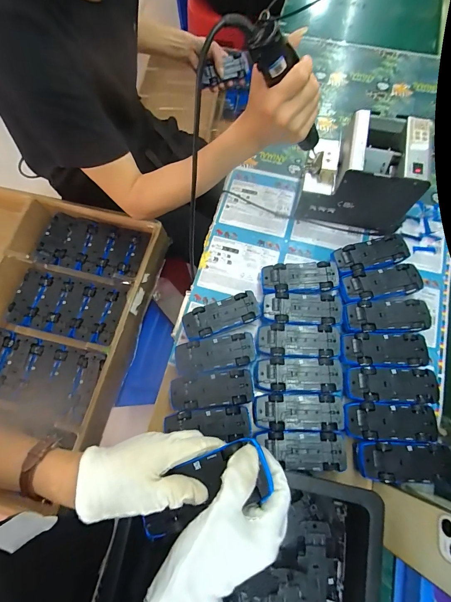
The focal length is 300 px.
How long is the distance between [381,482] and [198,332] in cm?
33.9

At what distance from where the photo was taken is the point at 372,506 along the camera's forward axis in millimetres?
366

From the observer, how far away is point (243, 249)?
1.916 ft

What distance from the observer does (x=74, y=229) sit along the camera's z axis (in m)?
0.724

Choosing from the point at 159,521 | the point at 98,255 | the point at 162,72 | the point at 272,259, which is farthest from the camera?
the point at 162,72

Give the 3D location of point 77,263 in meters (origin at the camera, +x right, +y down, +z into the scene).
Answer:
(-0.346, -0.088, 0.700)

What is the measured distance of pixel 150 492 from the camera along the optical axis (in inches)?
10.40

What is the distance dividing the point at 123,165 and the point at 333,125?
489 mm

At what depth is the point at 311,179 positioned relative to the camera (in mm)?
537

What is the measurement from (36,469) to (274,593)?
1.178ft

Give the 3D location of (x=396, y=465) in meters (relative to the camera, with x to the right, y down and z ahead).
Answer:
(0.242, 0.232, 0.424)

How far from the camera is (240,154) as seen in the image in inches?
18.39

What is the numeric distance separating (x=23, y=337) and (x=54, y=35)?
535mm

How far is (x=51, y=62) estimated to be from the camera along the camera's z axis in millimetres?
413

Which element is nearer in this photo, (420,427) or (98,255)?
(420,427)

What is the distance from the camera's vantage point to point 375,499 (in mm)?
368

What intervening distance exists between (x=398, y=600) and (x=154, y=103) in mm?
1498

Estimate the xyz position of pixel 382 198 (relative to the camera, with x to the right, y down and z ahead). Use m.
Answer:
(0.261, -0.171, 0.501)

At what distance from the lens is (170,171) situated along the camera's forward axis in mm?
526

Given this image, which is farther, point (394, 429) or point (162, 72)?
point (162, 72)

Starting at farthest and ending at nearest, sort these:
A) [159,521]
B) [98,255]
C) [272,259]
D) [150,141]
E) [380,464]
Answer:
[150,141] > [98,255] > [272,259] > [380,464] > [159,521]

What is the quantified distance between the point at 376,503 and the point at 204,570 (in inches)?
9.71

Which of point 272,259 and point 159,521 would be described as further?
point 272,259
